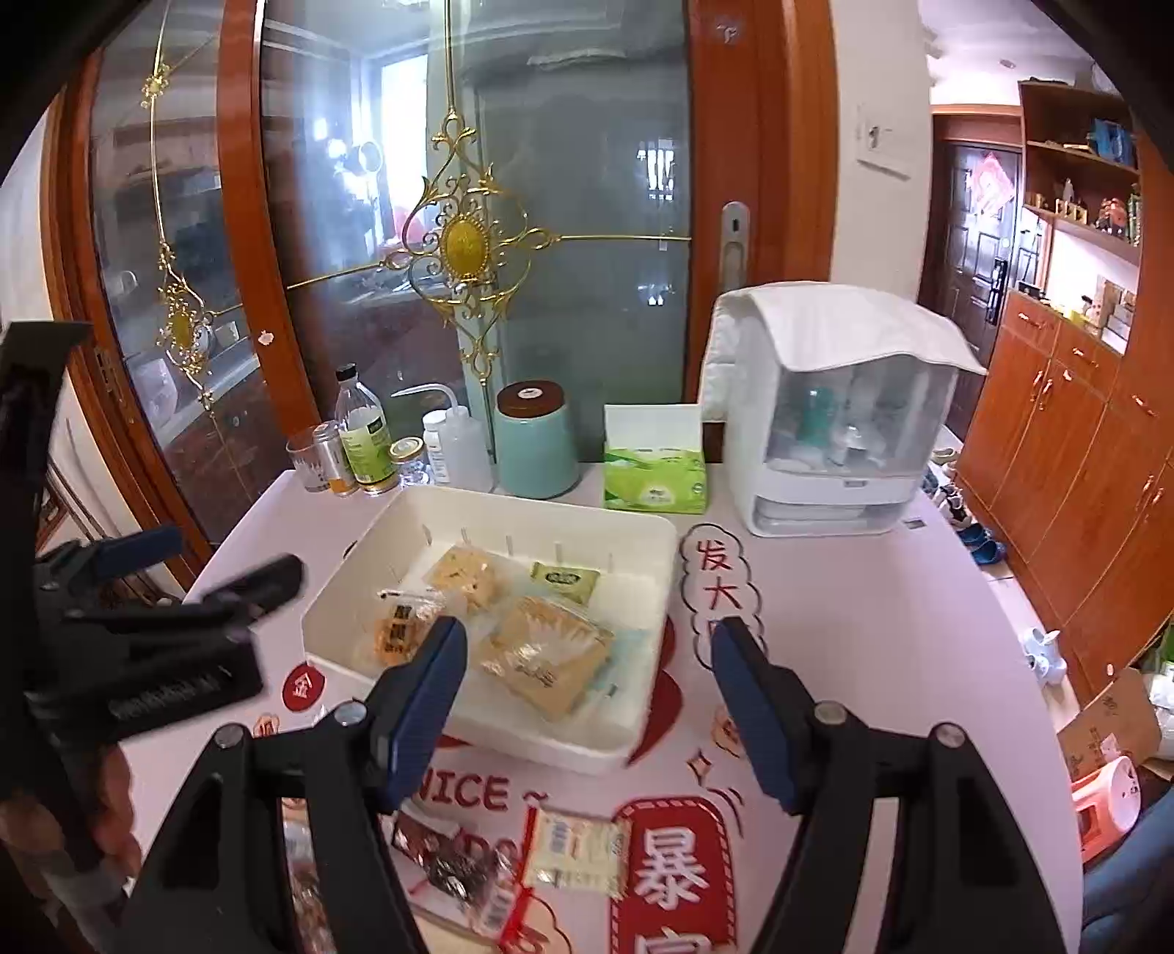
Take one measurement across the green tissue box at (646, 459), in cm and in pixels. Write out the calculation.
Physical size ≈ 12.4 cm
Edges: (604, 459), (703, 459)
Apparent size = 703 − 604 = 99 px
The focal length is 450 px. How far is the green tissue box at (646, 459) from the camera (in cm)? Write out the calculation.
Distance from the camera = focal length × physical size / apparent size = 450 × 12.4 / 99 = 56.4 cm
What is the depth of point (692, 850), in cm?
26.4
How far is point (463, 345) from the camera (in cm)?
58.7
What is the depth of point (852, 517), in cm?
50.2
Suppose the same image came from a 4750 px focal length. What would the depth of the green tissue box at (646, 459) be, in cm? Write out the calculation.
Distance from the camera = focal length × physical size / apparent size = 4750 × 12.4 / 99 = 594.9 cm
